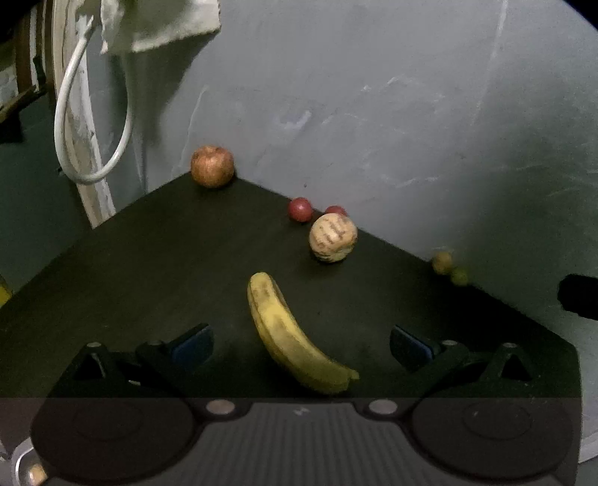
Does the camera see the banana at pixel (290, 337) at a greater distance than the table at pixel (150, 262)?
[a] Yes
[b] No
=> b
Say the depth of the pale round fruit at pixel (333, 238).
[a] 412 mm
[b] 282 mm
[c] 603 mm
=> b
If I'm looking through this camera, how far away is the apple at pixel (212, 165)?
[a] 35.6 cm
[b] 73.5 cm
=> a
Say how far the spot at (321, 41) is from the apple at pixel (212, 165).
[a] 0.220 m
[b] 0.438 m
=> a
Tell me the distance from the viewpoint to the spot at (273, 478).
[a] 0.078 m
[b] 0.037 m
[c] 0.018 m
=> b
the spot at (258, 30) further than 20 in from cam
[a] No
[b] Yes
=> a
